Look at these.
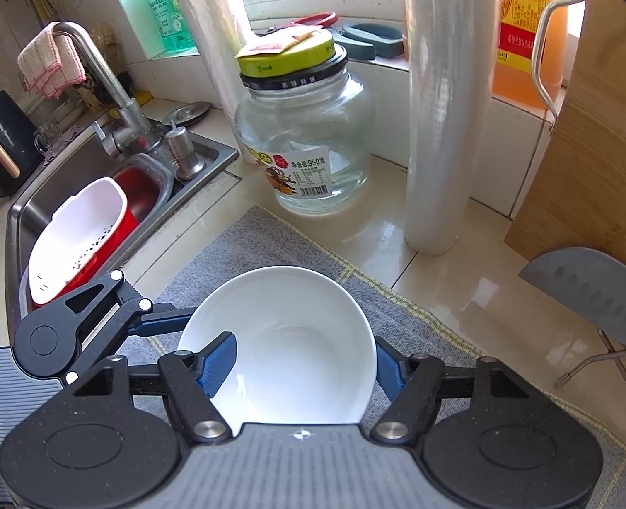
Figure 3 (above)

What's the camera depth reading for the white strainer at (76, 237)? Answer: roughly 0.387 m
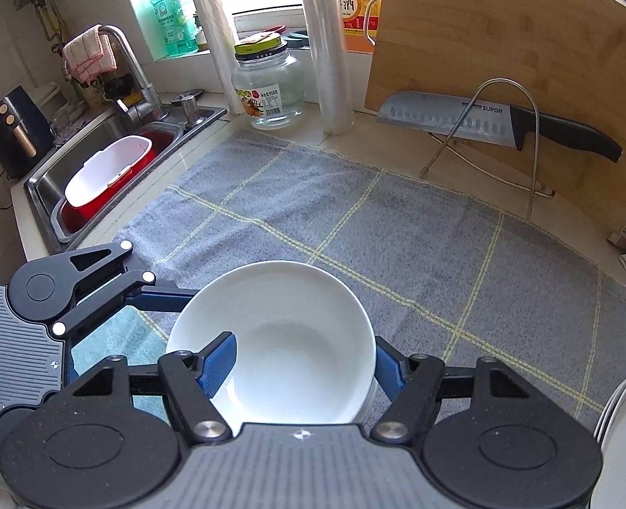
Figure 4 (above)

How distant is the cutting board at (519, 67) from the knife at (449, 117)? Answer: roughly 0.105 m
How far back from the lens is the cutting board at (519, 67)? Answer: roughly 0.217 m
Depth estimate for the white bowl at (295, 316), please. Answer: roughly 0.152 m
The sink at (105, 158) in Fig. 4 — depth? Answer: roughly 0.539 m
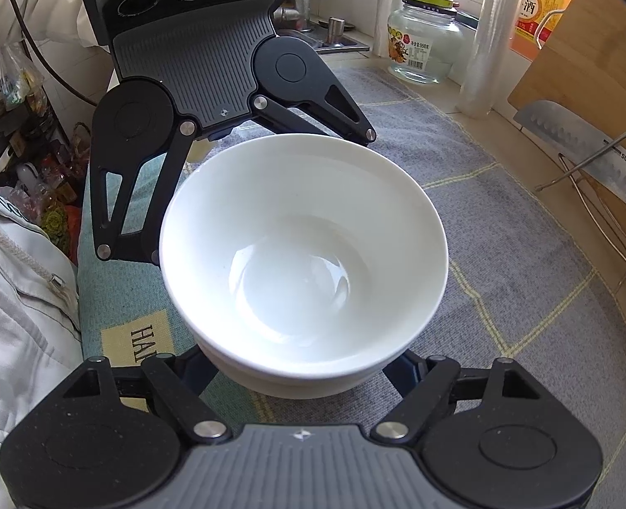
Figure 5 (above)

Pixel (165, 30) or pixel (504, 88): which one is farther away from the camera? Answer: pixel (504, 88)
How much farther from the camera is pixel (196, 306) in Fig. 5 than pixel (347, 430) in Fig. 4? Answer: 0.039 m
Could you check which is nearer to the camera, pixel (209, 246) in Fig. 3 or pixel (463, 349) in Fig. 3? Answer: pixel (463, 349) in Fig. 3
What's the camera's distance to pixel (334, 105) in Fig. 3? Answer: roughly 0.201 m
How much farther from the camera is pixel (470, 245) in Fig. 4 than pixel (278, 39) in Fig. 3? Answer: 0.108 m
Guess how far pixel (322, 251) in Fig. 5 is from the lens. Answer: roughly 0.142 m
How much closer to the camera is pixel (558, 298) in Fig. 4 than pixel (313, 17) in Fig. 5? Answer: 0.427 m
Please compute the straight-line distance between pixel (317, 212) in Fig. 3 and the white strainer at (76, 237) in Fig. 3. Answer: roughly 0.398 m
